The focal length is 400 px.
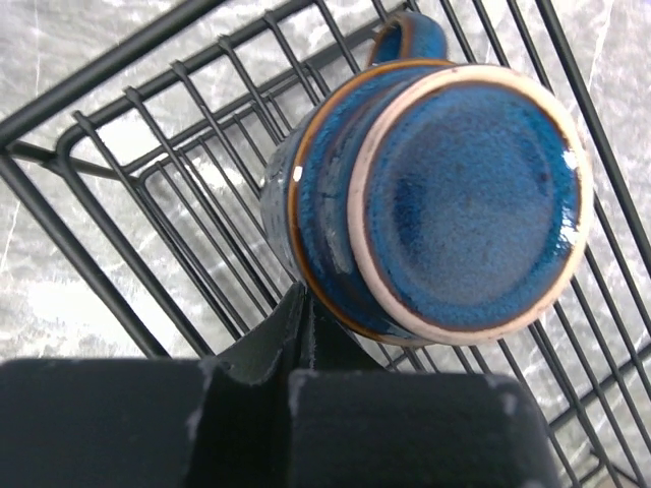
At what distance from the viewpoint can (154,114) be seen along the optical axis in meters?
0.257

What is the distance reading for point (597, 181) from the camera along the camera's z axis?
0.344 m

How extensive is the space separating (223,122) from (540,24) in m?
0.263

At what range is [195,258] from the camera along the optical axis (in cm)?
27.3

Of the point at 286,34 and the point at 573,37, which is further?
the point at 573,37

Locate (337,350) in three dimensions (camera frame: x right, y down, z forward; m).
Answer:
(0.003, 0.023, 0.087)

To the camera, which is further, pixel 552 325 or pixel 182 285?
pixel 552 325

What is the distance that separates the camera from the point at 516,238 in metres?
0.092

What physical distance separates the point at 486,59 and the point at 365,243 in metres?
0.290

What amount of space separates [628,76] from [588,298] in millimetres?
195

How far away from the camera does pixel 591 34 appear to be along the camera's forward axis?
1.070 ft

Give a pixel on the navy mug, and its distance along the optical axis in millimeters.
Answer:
[457, 192], 89 millimeters

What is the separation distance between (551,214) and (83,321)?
0.278m

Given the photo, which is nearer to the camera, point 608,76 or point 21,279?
point 21,279

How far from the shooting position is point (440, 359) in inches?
12.91

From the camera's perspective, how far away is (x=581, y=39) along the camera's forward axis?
32.4 centimetres

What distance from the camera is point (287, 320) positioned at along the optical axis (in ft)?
0.349

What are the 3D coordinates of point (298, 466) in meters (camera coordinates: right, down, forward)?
(-0.002, 0.016, 0.029)
